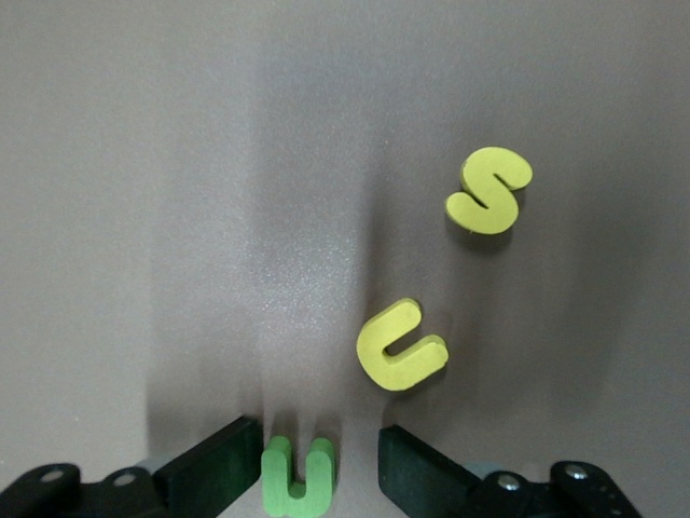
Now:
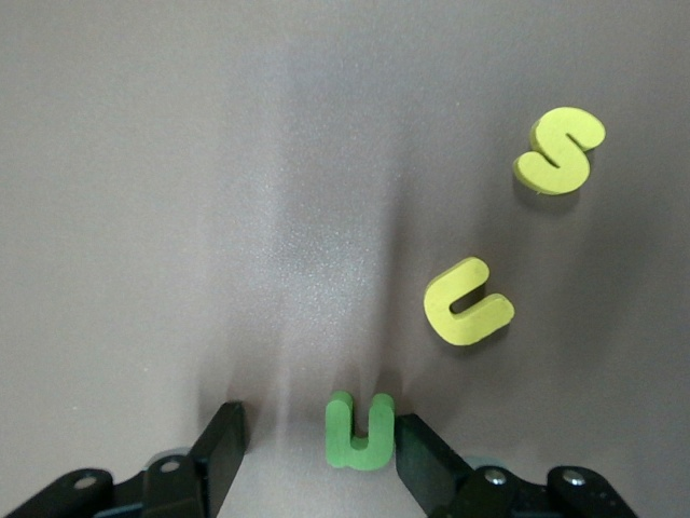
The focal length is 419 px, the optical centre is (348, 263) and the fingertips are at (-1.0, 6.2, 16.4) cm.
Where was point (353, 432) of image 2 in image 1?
[291, 479]
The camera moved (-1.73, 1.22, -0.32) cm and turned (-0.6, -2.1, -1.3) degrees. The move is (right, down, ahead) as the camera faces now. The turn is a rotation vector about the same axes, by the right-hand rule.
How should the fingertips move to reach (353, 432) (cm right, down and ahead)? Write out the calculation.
Match in image 1: (291, 479)
Lens distortion: small
Corrected for the turn = (291, 479) rotated by (0.6, 2.1, 1.3) degrees = (302, 471)
Parallax in x = 302 - 353 = -51 px
Pixels from centre = 302 - 348 = -46 px
Depth = (focal length * move right - pixels from centre * move ahead) / parallax = (419 * (-1.73) - (-46) * (-0.32)) / (-51) = (-724.87 - 14.72) / (-51) = -739.59 / (-51) = 14.5 cm
Right of the camera = (x - centre x) * depth / focal length = (353 - 348) * 14.5 / 419 = 0.2 cm
Down from the camera = (y - centre y) * depth / focal length = (432 - 263) * 14.5 / 419 = 5.8 cm
From the fingertips = (right, down, depth) - fingertips = (0.2, 5.8, 14.5) - (-1.0, 6.2, 16.4) = (1.2, -0.4, -1.9) cm
Is that point where the fingertips would close? yes
